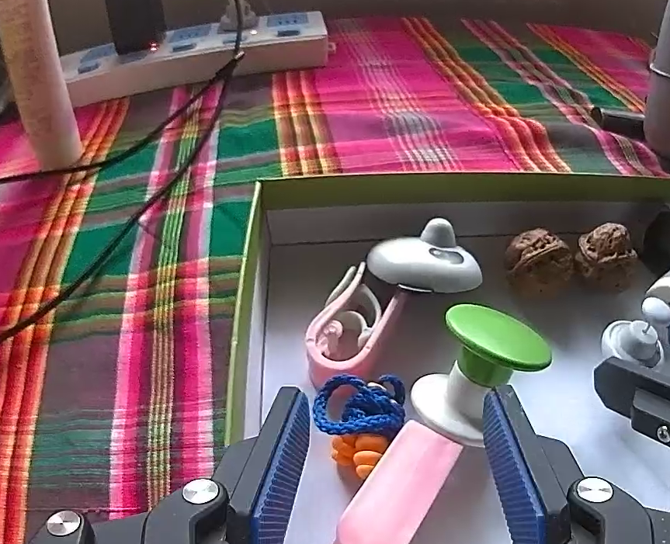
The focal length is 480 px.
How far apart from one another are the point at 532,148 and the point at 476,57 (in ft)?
0.49

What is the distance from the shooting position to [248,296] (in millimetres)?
152

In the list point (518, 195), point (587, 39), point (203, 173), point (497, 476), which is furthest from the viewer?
point (587, 39)

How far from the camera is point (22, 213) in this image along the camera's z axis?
238 mm

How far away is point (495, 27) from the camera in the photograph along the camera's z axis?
0.42 metres

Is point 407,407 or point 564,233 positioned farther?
point 564,233

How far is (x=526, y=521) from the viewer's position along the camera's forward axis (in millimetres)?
72

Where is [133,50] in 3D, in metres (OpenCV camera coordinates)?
(-0.167, -0.176, 0.332)

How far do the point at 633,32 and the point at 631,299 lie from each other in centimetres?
55.1

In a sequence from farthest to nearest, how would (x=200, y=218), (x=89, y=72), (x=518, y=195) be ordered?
(x=89, y=72) > (x=200, y=218) > (x=518, y=195)

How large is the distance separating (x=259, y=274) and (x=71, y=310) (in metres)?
0.09

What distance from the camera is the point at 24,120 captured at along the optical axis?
240mm

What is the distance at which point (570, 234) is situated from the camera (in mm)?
201

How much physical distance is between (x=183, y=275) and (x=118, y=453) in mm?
80

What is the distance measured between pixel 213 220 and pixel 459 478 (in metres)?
0.16

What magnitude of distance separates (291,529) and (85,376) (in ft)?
0.33

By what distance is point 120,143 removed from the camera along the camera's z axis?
0.28m

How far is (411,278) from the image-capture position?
0.16m

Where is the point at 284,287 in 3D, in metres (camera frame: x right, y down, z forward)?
(-0.020, 0.006, 0.189)

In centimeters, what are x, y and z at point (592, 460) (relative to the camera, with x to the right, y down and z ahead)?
(8.4, 6.3, 13.3)

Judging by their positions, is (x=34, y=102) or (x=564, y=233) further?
(x=34, y=102)

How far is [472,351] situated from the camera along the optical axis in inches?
4.99

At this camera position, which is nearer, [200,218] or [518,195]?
[518,195]
